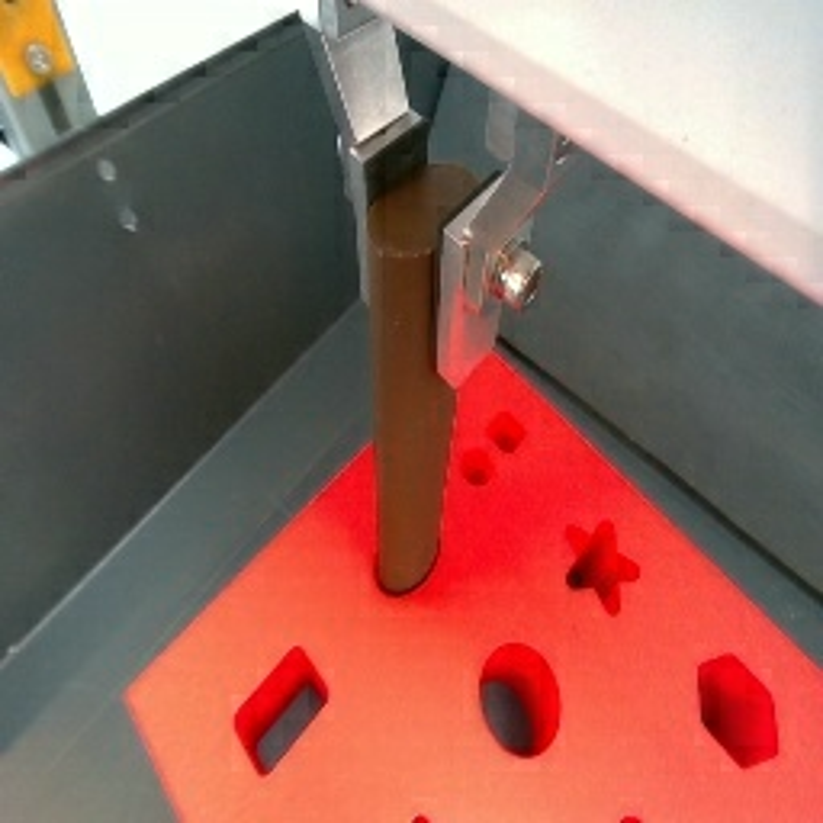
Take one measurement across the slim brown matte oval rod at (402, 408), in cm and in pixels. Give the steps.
Physical size ≈ 15.0 cm
Edges: (386, 589), (424, 169)
Apparent size = sqrt((424 - 386)^2 + (589 - 169)^2) = 422 px
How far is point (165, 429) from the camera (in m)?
0.292
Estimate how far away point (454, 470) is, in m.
0.266
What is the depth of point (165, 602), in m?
0.275
